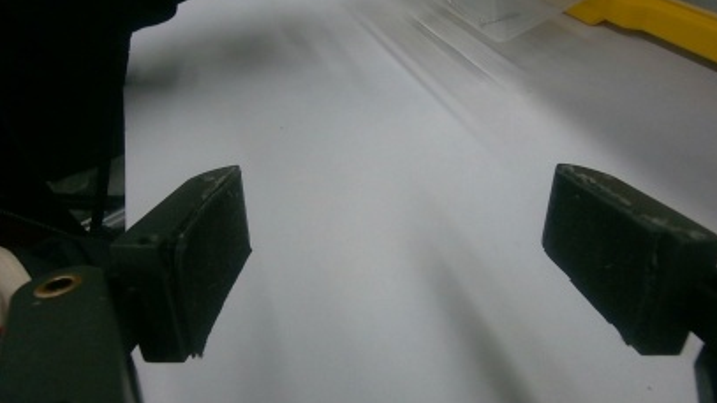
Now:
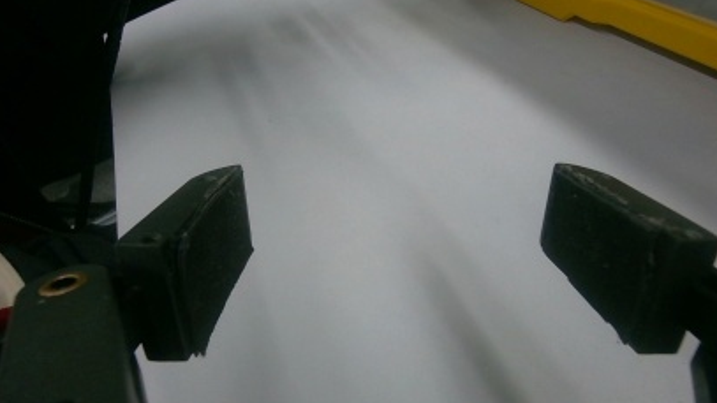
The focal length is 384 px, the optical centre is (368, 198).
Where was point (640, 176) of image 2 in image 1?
[675, 199]
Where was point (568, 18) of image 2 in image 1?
[597, 22]
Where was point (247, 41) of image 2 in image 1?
[260, 41]
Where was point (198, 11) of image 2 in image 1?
[212, 9]
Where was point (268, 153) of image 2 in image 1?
[277, 160]
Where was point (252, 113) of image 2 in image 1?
[262, 117]
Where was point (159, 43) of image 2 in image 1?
[173, 41]
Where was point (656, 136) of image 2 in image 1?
[693, 154]
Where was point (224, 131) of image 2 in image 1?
[233, 135]
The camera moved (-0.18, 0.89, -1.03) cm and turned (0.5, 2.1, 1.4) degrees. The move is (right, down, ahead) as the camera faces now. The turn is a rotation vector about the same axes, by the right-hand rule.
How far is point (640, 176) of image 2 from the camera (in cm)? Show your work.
Match in image 1: (675, 199)
Lens distortion: small
With the camera's turn undone = (675, 199) rotated by (-0.5, -2.1, -1.4) degrees = (653, 195)
Disparity in y = 195 - 176 = 19 px
Pixels from centre = 195 - 198 = -3 px
Depth = (focal length * move down - pixels from centre * move ahead) / disparity = (384 * 0.89 - (-3) * (-1.03)) / 19 = (341.76 - 3.09) / 19 = 338.67 / 19 = 17.8 cm
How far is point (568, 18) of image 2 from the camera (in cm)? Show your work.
Match in image 1: (597, 22)
Lens distortion: small
With the camera's turn undone = (597, 22) rotated by (-0.5, -2.1, -1.4) degrees = (573, 24)
Disparity in y = 24 - 18 = 6 px, too small to triangulate
Estimated depth ~ 26.2 cm
